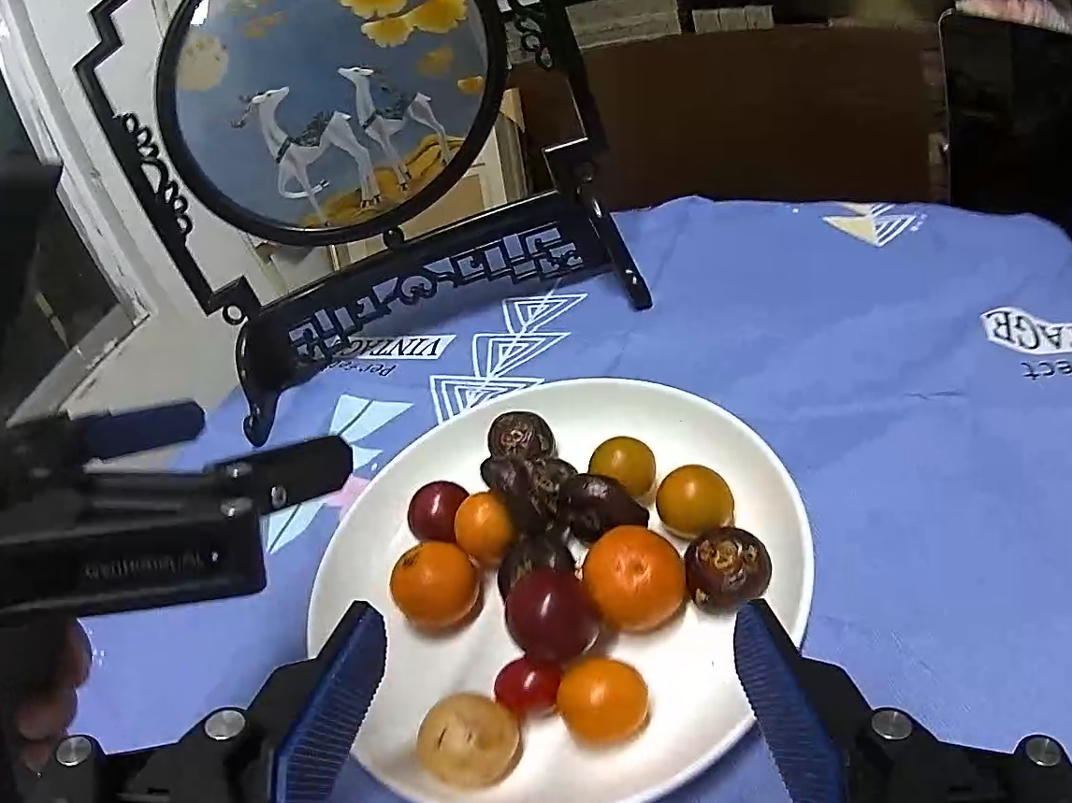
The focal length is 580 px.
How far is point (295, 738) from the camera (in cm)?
7.4
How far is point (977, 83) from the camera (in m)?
0.658
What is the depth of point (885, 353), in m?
0.337
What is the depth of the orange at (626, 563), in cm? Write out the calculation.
Actual size ≈ 4.7 cm
Endpoints: (607, 532), (663, 622)
Apparent size = √((663 − 607)² + (622 − 532)²) = 106 px
Distance from the camera = focal length × actual size ÷ apparent size = 580 × 4.7 ÷ 106 = 25.7 cm
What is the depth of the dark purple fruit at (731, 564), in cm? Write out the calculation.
Actual size ≈ 4.0 cm
Endpoints: (686, 586), (766, 548)
Apparent size = √((766 − 686)² + (586 − 548)²) = 89 px
Distance from the camera = focal length × actual size ÷ apparent size = 580 × 4.0 ÷ 89 = 26.1 cm
